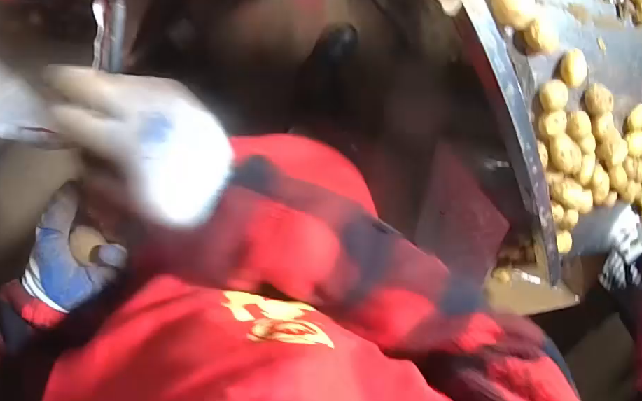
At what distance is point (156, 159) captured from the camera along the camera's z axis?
0.26 meters

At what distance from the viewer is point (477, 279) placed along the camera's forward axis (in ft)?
2.48

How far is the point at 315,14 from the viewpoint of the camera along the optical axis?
3.422 feet

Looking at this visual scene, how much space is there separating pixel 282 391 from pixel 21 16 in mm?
774

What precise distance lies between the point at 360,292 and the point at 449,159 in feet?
2.12

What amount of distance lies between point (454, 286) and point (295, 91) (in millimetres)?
633

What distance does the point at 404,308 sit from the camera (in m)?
0.28

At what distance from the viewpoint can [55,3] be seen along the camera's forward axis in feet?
2.11

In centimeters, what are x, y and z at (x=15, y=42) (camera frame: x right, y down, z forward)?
(-50.7, -27.8, 56.5)

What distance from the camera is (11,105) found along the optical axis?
0.48m

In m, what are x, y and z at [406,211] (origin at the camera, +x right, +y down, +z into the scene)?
(0.237, 0.030, 1.177)

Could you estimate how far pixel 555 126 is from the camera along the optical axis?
1.610 ft

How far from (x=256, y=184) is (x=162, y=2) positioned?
0.90 m

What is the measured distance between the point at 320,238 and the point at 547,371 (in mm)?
178

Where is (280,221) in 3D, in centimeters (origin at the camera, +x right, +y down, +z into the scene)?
(-2.6, 1.3, 27.9)

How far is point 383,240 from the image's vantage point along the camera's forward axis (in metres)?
0.31

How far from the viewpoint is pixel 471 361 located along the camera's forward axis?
0.833 feet

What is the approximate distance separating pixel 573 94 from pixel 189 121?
1.699 ft
